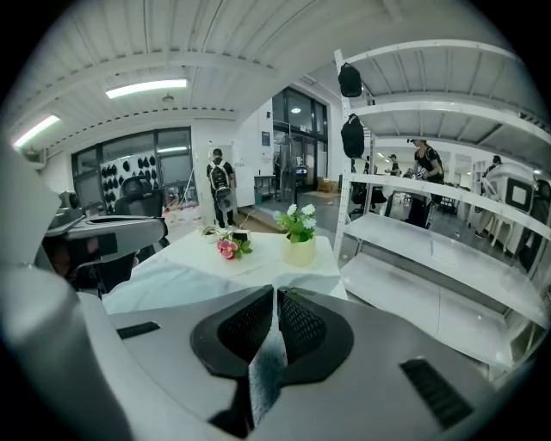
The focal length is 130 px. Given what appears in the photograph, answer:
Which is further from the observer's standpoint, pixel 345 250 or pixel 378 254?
pixel 345 250

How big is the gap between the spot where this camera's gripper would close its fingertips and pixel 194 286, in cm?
31.0

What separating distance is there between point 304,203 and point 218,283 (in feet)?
10.728

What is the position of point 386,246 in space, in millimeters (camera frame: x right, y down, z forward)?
(669, 141, 642)

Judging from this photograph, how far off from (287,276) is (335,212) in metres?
2.560

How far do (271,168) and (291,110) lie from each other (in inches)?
108.94

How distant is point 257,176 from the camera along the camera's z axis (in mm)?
3479

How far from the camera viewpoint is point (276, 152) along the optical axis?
400.9 centimetres

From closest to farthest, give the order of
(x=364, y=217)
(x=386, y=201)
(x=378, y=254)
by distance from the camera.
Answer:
1. (x=364, y=217)
2. (x=378, y=254)
3. (x=386, y=201)

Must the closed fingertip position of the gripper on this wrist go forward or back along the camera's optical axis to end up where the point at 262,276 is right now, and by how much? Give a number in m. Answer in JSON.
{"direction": "forward", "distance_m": 0.240}

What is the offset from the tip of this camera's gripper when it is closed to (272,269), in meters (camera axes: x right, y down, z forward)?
(-0.005, 0.083, 0.267)

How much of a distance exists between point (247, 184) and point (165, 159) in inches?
89.73

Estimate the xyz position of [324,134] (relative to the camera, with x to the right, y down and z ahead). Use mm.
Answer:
(2255, -4194, 5251)

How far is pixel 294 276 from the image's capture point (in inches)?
13.49

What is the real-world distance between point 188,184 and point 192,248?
3319 mm

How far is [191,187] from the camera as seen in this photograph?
3.007 meters

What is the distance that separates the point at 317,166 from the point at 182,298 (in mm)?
6075

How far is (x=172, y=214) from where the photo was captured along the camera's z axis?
2.532 meters

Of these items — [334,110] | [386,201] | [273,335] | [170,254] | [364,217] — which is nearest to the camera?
[273,335]

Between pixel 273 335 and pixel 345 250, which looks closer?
pixel 273 335

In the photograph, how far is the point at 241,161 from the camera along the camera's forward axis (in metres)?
3.056

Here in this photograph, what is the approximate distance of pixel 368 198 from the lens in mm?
1136

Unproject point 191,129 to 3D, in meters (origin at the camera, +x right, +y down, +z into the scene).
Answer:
(-2.091, -2.316, 2.456)

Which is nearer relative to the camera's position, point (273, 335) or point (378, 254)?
point (273, 335)

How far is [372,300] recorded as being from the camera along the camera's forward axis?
757 mm

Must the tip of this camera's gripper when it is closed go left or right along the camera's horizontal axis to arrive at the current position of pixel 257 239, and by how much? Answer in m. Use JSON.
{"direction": "left", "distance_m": 0.073}

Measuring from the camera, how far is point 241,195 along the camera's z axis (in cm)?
319.5
